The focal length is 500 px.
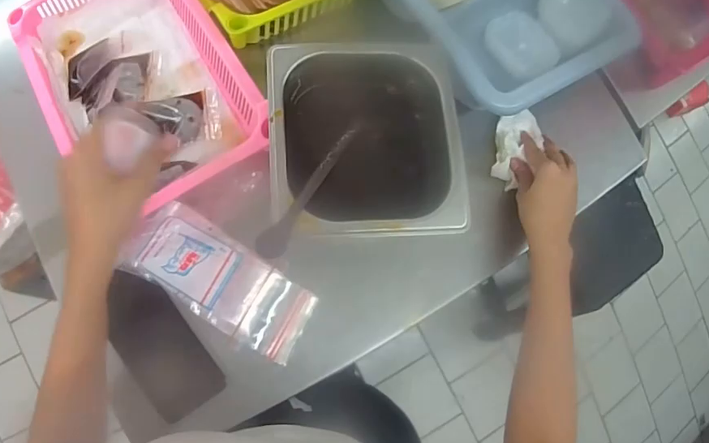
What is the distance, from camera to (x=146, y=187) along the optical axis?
34.3 centimetres

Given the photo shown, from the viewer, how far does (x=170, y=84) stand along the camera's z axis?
488 mm

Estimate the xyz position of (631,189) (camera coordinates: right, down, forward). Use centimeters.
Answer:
(59.9, -7.1, 95.5)

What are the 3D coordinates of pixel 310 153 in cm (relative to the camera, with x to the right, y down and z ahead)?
(-4.2, -6.5, 47.5)

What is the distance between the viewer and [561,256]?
0.45 m

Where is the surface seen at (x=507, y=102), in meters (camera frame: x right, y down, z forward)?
(0.148, -0.113, 0.455)

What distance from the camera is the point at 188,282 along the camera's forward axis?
1.431 ft

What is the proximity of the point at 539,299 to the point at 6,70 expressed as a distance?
623mm

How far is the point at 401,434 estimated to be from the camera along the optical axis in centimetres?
56.4

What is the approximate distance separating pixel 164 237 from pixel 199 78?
0.18 metres

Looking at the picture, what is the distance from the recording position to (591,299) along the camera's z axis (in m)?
0.91

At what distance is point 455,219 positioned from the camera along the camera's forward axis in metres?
0.41

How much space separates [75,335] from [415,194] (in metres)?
0.32

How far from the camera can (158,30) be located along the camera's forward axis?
503mm

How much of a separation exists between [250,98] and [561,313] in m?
0.36

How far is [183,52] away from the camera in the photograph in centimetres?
50.7
